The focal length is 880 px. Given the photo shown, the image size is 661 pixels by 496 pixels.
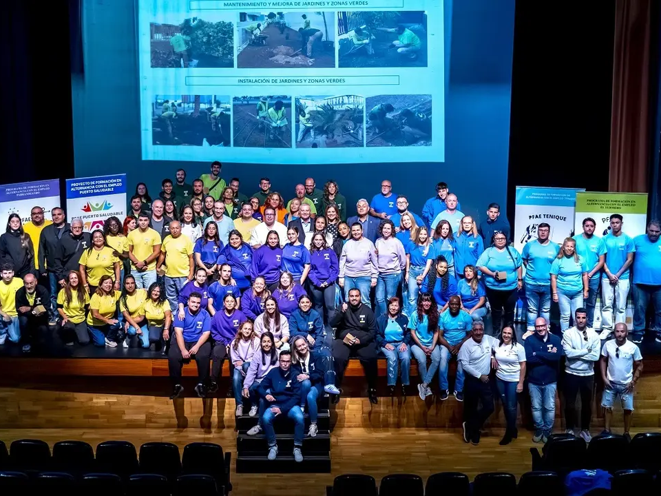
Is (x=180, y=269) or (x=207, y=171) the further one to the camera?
(x=207, y=171)

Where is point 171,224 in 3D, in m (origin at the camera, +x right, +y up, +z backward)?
(-1.90, 0.28, -10.52)

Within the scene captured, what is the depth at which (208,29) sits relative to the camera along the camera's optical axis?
13.1 m

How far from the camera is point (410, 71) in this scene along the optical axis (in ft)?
42.7

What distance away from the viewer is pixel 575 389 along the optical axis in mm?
9399

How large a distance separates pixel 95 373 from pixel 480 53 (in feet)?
23.6

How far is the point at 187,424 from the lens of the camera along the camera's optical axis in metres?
9.93

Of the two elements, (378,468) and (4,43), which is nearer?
(378,468)

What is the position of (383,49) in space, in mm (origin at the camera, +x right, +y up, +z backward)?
(782, 2936, -12968)

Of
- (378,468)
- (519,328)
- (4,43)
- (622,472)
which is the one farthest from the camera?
(4,43)

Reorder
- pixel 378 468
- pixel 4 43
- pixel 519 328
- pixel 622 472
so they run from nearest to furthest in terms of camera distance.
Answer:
pixel 622 472
pixel 378 468
pixel 519 328
pixel 4 43

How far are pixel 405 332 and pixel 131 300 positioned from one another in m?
3.16

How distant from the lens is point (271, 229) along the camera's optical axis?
1080 cm

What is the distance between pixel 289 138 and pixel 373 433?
5.22m

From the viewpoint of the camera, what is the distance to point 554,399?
943 cm

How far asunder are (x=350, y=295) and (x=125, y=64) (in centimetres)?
603

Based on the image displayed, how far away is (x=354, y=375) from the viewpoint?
32.2 ft

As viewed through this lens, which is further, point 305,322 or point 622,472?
point 305,322

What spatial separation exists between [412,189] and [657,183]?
366 centimetres

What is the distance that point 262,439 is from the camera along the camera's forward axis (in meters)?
8.98

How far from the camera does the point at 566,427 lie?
381 inches

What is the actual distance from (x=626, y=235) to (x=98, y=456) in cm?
662

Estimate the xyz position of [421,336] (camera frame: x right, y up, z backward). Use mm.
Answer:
(999, -976, -9632)
